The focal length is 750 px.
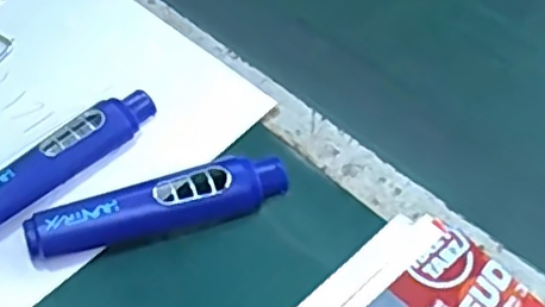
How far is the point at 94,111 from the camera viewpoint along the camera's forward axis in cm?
51.8

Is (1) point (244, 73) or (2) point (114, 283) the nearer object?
(2) point (114, 283)

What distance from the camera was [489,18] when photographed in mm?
634

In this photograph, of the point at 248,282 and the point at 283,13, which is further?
the point at 283,13

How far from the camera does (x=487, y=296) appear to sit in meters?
0.466

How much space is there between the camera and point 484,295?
0.467m

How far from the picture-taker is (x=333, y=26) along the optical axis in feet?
2.049

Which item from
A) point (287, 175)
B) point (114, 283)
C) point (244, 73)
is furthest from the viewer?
point (244, 73)

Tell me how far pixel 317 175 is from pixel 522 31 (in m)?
0.225

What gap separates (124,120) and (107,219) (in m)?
0.084

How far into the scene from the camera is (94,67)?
556 millimetres

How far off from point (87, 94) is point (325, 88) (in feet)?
0.586

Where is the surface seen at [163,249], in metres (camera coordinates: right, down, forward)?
(-0.070, 0.061, 0.483)

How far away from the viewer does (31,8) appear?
58.3 cm

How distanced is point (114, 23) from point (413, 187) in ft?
0.812

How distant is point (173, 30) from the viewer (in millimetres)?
578

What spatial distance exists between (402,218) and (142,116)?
0.613 feet

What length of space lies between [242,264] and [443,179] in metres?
0.159

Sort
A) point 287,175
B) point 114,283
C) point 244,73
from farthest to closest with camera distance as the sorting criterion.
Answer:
point 244,73 > point 287,175 > point 114,283

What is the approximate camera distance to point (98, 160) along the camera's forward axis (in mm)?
507

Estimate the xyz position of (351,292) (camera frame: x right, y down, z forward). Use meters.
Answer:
(0.044, 0.081, 0.467)

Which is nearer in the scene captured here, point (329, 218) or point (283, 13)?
point (329, 218)

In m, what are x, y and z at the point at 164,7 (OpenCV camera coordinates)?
(-0.089, -0.121, 0.615)
